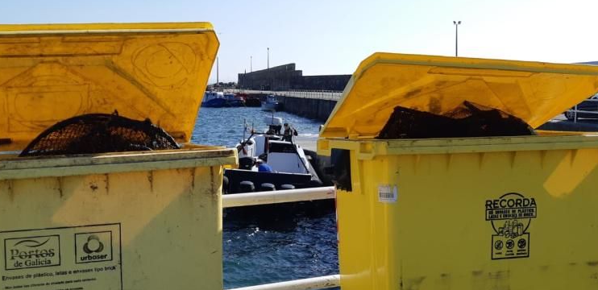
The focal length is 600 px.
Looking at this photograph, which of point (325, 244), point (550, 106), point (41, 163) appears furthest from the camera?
point (325, 244)

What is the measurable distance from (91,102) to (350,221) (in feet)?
4.86

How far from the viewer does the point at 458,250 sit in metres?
2.89

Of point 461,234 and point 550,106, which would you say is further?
point 550,106

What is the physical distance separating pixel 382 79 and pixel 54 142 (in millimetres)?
1601

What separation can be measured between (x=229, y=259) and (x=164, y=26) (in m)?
11.7

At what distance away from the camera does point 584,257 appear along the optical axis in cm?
308

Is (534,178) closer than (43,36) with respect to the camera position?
No

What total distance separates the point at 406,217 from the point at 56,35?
1.73 m

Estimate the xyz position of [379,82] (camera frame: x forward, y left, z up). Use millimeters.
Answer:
(2939, -386, 299)

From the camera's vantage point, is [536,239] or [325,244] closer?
[536,239]

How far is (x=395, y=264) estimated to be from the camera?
279 centimetres

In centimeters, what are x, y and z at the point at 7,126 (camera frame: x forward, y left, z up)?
(306, 151, 10)

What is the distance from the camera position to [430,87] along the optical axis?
10.6 ft

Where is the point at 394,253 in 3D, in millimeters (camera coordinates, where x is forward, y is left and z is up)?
(2780, -435, -496)

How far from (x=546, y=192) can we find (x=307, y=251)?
1214cm

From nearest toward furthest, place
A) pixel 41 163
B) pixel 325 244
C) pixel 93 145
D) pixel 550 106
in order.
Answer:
pixel 41 163 < pixel 93 145 < pixel 550 106 < pixel 325 244

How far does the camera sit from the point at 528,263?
2980 mm

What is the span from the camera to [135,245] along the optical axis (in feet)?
7.97

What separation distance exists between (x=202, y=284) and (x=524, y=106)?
2.24m

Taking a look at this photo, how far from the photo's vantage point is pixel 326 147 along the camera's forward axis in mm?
3290

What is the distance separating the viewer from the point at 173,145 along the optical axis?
3.00 m

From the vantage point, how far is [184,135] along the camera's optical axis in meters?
3.38
